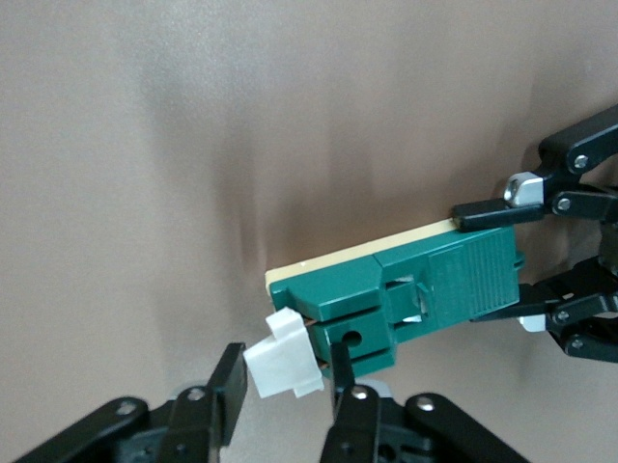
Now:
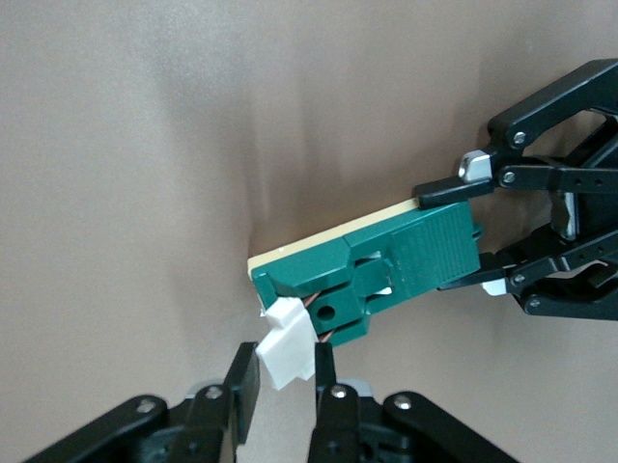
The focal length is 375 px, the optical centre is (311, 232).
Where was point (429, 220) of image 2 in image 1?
[469, 244]
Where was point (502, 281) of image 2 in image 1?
[542, 317]
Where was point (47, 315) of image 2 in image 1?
[41, 316]
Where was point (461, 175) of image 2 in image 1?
[507, 197]
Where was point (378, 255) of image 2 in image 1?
[410, 278]
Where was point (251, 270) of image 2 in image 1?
[269, 284]
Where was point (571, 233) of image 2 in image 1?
out of view
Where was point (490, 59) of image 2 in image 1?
[544, 76]
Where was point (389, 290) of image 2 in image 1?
[419, 318]
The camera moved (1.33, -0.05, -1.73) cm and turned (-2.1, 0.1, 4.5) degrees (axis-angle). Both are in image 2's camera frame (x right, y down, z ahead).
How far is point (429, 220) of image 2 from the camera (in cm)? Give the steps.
Same point in image 1: (469, 244)
Lens distortion: small
With the camera's turn undone = (469, 244) rotated by (2.1, -0.1, -4.5) degrees = (468, 218)
Shift in x = 468 - 429 = 39 px
Pixels from centre = 468 - 311 = 157 px
Depth = (focal length * move right - pixels from centre * move ahead) / shift = (375 * 1.33 - 157 * (-1.73)) / 39 = (498.75 - (-271.61)) / 39 = 770.36 / 39 = 19.8 cm
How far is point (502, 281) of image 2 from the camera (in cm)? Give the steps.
Same point in image 1: (542, 317)
Lens distortion: small
With the camera's turn undone = (542, 317) rotated by (2.1, -0.1, -4.5) degrees = (545, 284)
Shift in x = 545 - 502 = 43 px
Pixels from centre = 545 - 311 = 234 px
Depth = (focal length * move right - pixels from centre * move ahead) / shift = (375 * 1.33 - 234 * (-1.73)) / 43 = (498.75 - (-404.82)) / 43 = 903.57 / 43 = 21.0 cm
